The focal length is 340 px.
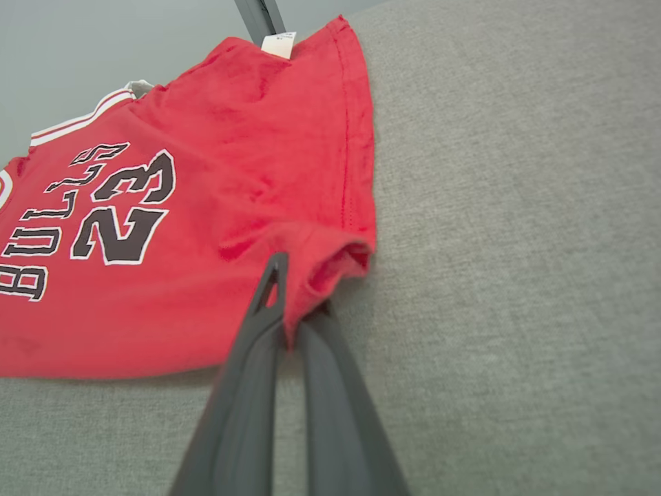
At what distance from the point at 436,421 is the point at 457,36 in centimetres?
23.9

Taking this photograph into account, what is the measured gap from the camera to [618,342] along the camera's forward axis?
11.6 cm

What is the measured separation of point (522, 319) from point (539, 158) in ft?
0.256

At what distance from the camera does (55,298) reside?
0.182 m

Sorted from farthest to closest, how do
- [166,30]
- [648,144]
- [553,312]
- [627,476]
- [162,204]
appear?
[166,30], [162,204], [648,144], [553,312], [627,476]

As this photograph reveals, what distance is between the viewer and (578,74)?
0.182m

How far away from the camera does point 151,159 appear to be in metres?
0.230

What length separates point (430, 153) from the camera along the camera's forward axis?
0.176 metres

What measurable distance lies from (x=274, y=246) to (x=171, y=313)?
62 millimetres

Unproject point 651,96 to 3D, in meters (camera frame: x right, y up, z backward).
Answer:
(0.149, 0.071, -0.164)

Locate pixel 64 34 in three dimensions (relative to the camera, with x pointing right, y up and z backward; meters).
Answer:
(-0.473, 0.384, -0.530)

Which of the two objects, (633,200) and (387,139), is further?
(387,139)

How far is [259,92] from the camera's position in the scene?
0.805 feet

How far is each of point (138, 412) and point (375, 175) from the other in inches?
6.33

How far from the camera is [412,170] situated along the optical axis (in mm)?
173

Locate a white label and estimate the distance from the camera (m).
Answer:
(277, 42), 0.270 m

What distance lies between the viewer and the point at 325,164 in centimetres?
18.2

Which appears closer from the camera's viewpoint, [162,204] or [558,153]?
[558,153]
